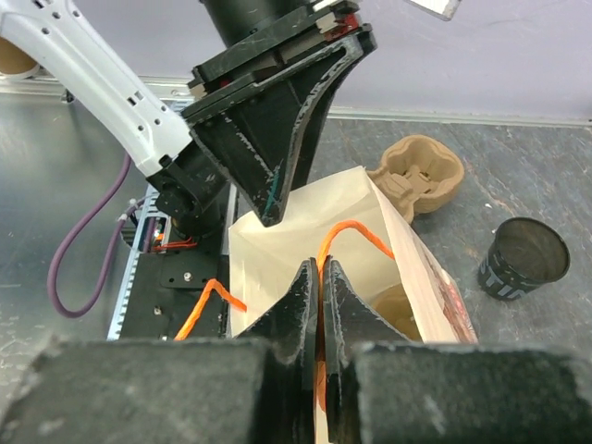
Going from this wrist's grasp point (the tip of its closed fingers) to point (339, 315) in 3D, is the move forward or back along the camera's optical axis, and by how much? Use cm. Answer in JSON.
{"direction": "back", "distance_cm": 5.9}

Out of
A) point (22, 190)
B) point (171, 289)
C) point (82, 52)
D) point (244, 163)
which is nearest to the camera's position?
point (244, 163)

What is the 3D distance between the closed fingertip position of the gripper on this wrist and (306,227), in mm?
135

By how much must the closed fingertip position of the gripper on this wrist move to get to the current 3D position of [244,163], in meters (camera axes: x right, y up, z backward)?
(-0.039, 0.051, -0.087)

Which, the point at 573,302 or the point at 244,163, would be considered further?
the point at 573,302

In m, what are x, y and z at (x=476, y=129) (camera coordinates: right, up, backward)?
(0.325, 0.167, -0.694)

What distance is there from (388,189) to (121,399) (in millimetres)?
511

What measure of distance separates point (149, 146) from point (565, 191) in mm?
625

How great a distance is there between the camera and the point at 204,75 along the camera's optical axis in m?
0.218

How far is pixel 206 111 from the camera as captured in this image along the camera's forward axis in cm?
21.3

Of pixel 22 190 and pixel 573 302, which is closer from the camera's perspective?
pixel 573 302

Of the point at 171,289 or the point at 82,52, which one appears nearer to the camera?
the point at 82,52

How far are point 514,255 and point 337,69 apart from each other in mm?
438

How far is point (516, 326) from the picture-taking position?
0.493m

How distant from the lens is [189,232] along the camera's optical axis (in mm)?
524

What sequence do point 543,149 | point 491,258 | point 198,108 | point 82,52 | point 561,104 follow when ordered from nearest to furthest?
point 198,108
point 82,52
point 491,258
point 543,149
point 561,104

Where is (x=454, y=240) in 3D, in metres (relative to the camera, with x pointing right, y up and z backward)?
(0.231, -0.026, -0.563)

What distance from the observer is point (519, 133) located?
691mm

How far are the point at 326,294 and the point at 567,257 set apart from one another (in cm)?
45.5

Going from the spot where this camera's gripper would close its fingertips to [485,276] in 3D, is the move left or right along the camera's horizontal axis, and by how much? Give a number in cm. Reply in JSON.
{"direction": "right", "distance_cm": 23.3}

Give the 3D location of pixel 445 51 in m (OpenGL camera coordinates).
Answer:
(0.259, 0.296, -0.673)

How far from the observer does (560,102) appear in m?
0.750

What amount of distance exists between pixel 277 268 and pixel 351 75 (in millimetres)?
533

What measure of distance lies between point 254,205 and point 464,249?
1.339ft

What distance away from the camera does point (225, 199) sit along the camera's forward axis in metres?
0.585

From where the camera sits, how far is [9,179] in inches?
23.55

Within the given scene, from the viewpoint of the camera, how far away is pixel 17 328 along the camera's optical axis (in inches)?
18.90
